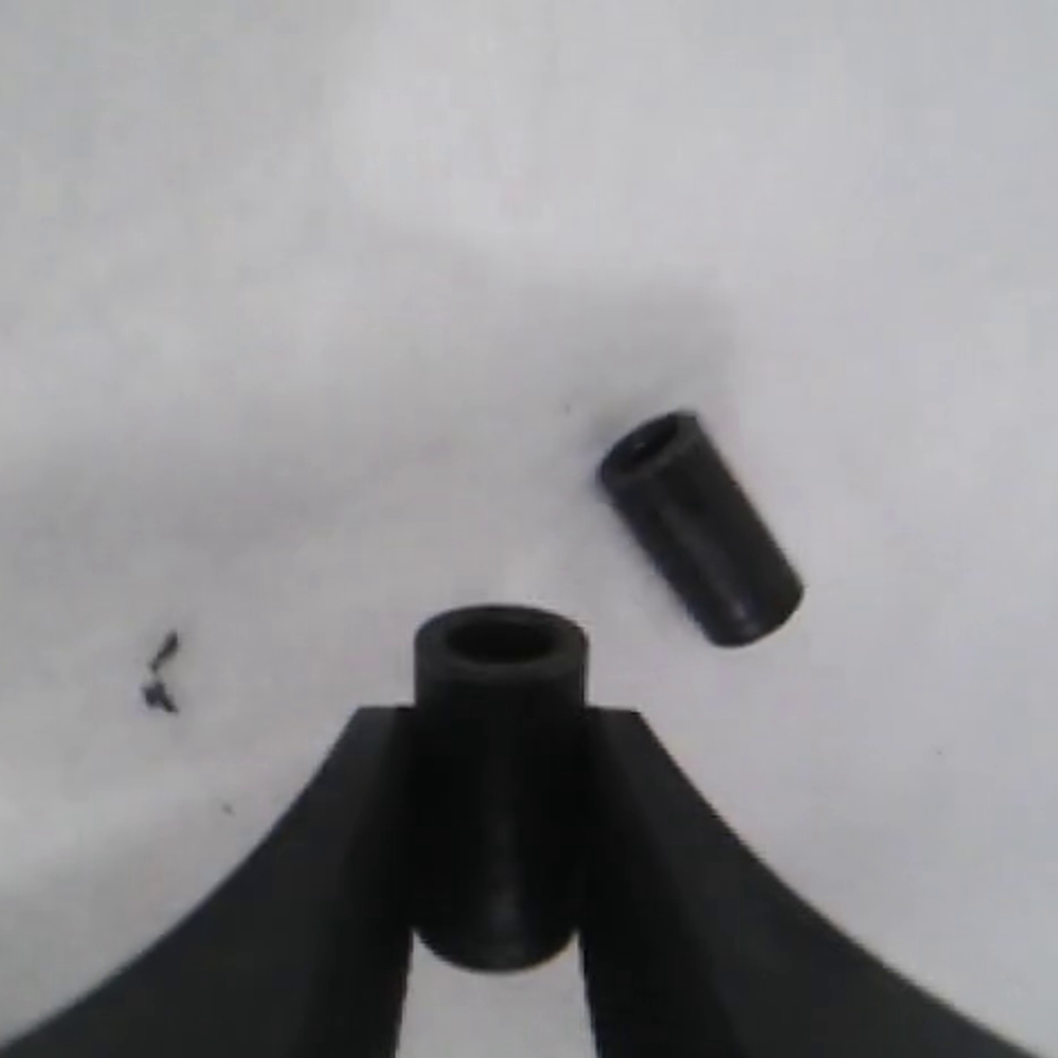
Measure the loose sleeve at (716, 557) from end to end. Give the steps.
Physical size ≈ 4.4 cm
Edge pixels: (634, 429), (766, 635)
Size in the image = √((766 − 634)² + (635 − 429)²) = 245 px
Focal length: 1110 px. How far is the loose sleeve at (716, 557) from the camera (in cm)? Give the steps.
Depth = focal length × physical size ÷ size in the image = 1110 × 4.4 ÷ 245 = 19.9 cm
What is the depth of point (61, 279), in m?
0.159
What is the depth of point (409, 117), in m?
0.178
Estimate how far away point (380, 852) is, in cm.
9.0
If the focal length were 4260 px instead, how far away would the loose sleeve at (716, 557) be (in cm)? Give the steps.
Depth = focal length × physical size ÷ size in the image = 4260 × 4.4 ÷ 245 = 76.5 cm
